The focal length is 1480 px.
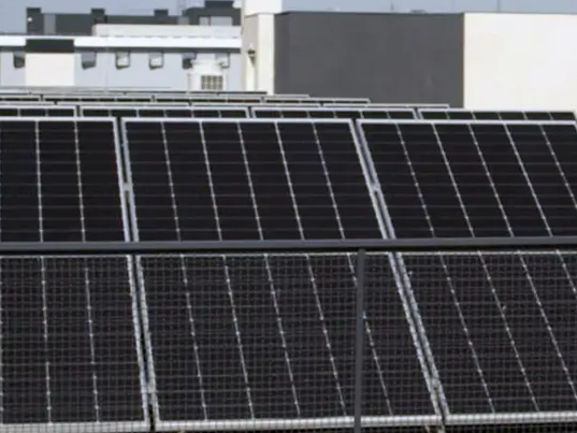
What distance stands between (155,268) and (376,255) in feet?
5.10

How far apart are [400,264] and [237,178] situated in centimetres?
253

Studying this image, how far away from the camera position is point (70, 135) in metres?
13.3

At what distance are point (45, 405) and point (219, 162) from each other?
12.6 ft

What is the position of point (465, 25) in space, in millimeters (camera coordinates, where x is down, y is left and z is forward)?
(-4863, -4506, 37301)

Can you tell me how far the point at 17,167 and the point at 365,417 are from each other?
462cm

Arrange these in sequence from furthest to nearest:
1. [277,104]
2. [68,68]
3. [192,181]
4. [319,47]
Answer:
[68,68] > [319,47] > [277,104] > [192,181]

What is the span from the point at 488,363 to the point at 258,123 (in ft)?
14.2

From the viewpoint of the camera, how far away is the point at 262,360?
9369 millimetres

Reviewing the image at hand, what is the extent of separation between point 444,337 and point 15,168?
4558 millimetres

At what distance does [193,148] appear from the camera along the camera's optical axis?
1303cm

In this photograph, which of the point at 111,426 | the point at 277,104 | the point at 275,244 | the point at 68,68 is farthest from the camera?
the point at 68,68

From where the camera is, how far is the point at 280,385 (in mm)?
9331

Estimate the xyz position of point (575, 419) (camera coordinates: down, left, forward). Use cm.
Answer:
(132, -186, 959)

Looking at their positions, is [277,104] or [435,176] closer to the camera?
[435,176]

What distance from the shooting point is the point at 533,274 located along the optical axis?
10331mm

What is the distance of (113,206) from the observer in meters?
12.1

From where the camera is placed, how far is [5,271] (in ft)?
32.8

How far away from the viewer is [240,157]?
12.9 meters

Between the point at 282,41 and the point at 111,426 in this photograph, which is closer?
the point at 111,426

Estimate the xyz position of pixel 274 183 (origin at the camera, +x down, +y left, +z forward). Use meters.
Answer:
(-0.28, 0.12, 12.50)

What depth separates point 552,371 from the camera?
9.83 meters
